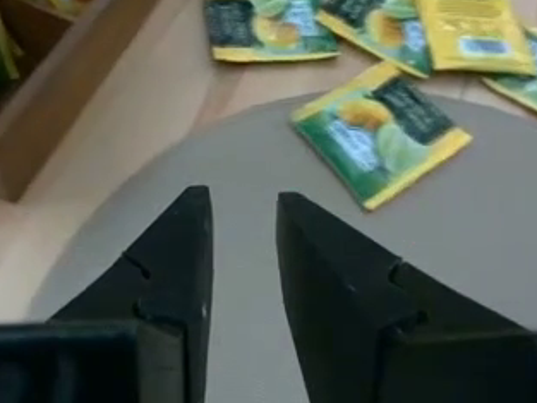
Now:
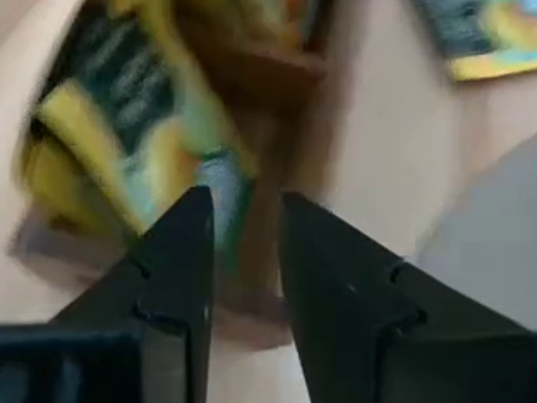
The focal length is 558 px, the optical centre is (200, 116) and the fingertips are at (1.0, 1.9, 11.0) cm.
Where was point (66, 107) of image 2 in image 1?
out of view
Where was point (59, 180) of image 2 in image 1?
out of view
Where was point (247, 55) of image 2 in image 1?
[33, 8]
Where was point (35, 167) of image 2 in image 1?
out of view
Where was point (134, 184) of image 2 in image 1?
out of view
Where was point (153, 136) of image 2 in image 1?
out of view
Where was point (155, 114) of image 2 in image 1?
out of view
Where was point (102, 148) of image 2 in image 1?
out of view
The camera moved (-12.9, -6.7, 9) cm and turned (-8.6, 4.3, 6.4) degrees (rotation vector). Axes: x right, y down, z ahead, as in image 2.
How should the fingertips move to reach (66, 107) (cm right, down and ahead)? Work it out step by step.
Same point in image 1: out of view, so can't triangulate
Estimated depth ~ 12.6 cm
Right of the camera = (x - centre x) * depth / focal length = (66 - 200) * 12.6 / 558 = -3.0 cm
Down from the camera = (y - centre y) * depth / focal length = (107 - 116) * 12.6 / 558 = -0.2 cm
Offset = (right, down, depth) - fingertips = (-3.0, -0.2, 12.6) - (1.0, 1.9, 11.0) = (-4.0, -2.1, 1.6) cm
Would closing now pinch that exact spot? no
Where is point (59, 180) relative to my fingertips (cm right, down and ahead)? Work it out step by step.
Same point in image 1: out of view, so can't triangulate
Estimated depth ~ 13.2 cm
Right of the camera = (x - centre x) * depth / focal length = (59 - 200) * 13.2 / 558 = -3.3 cm
Down from the camera = (y - centre y) * depth / focal length = (180 - 116) * 13.2 / 558 = 1.5 cm
Offset = (right, down, depth) - fingertips = (-3.3, 1.5, 13.2) - (1.0, 1.9, 11.0) = (-4.3, -0.4, 2.2) cm
Would closing now pinch that exact spot? no
